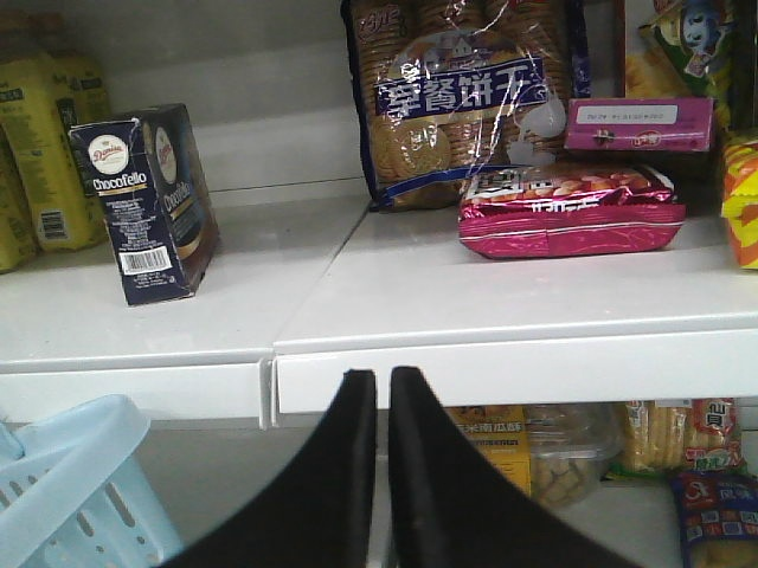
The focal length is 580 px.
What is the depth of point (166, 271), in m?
0.389
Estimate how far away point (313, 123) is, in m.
0.612
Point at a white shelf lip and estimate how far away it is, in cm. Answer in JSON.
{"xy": [498, 362], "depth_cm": 26.8}
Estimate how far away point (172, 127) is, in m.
0.432
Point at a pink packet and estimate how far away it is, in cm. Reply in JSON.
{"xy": [570, 207], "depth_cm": 33.6}
